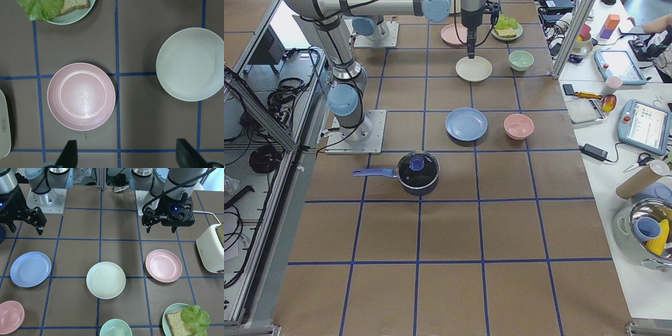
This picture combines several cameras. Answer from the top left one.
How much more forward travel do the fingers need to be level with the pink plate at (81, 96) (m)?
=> 0.336m ahead.
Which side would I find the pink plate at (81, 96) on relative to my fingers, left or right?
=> The answer is left.
